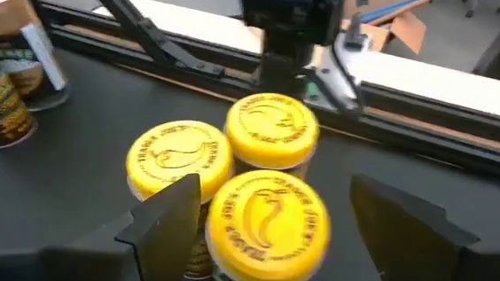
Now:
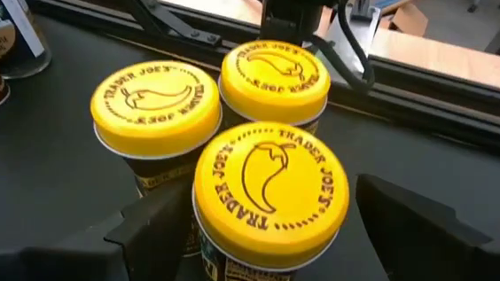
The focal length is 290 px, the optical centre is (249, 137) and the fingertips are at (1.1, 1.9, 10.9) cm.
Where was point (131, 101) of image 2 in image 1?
[160, 162]
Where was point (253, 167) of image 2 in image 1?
[253, 210]
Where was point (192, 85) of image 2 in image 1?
[206, 142]
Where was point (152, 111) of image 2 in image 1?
[178, 169]
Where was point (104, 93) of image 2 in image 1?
[137, 157]
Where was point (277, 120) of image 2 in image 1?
[273, 165]
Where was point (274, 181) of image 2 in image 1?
[270, 222]
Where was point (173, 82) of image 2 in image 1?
[189, 141]
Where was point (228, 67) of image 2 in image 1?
[232, 120]
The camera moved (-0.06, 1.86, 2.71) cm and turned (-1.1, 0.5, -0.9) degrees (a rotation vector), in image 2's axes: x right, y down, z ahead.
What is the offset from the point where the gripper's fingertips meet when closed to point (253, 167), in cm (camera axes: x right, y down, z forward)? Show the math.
In image 1: (253, 210)
Lens distortion: small
Without the rotation = (253, 210) rotated by (1.1, -0.5, 0.9) degrees = (249, 204)
Shift in y = 204 - 167 = 37 px
Pixels from centre = 204 - 137 = 67 px
Depth = (focal length * move down - pixels from centre * move ahead) / shift = (290 * 1.86 - 67 * 2.71) / 37 = (539.4 - 181.57) / 37 = 357.83 / 37 = 9.7 cm
Right of the camera = (x - centre x) * depth / focal length = (253 - 249) * 9.7 / 290 = 0.1 cm
Down from the camera = (y - centre y) * depth / focal length = (167 - 137) * 9.7 / 290 = 1.0 cm
Offset = (right, down, depth) - fingertips = (0.1, 1.0, 9.7) - (1.1, 1.9, 10.9) = (-1.0, -0.9, -1.2) cm
Between the fingers? maybe
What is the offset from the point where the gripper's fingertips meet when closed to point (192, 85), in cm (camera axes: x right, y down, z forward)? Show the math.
In image 1: (206, 142)
Lens distortion: small
Without the rotation = (206, 142) rotated by (1.1, -0.5, 0.9) degrees = (203, 136)
Shift in y = 136 - 85 = 51 px
Pixels from centre = 136 - 137 = -1 px
Depth = (focal length * move down - pixels from centre * move ahead) / shift = (290 * 1.86 - (-1) * 2.71) / 51 = (539.4 - (-2.71)) / 51 = 542.11 / 51 = 10.6 cm
Right of the camera = (x - centre x) * depth / focal length = (192 - 249) * 10.6 / 290 = -2.1 cm
Down from the camera = (y - centre y) * depth / focal length = (85 - 137) * 10.6 / 290 = -1.9 cm
Offset = (right, down, depth) - fingertips = (-2.1, -1.9, 10.6) - (1.1, 1.9, 10.9) = (-3.2, -3.8, -0.3) cm
Between the fingers? no
